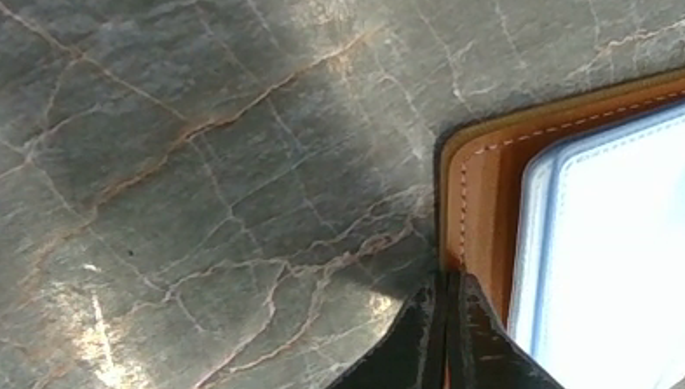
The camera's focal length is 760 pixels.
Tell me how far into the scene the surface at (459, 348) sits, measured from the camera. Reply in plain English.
About 0.104 meters.
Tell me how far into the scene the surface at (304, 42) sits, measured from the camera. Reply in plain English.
About 0.110 meters.
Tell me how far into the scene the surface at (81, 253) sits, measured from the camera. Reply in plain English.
About 0.118 meters.
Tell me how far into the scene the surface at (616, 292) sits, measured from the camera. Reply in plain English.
About 0.159 meters.
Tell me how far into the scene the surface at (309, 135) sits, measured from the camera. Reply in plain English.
About 0.119 meters.
